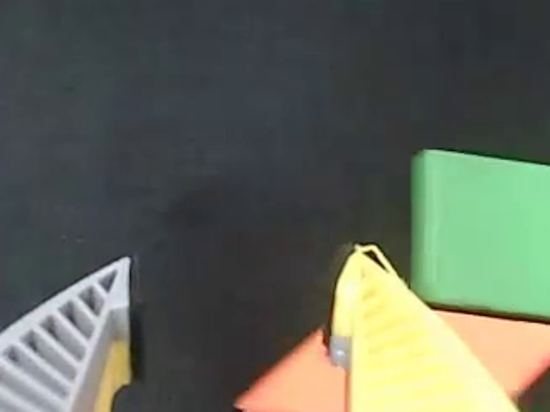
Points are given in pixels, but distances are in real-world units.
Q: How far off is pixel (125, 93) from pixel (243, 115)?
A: 0.027 m.
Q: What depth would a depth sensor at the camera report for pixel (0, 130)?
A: 0.160 m.
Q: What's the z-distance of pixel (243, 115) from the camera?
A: 0.172 m.
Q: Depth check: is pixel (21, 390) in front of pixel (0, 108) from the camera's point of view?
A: Yep.
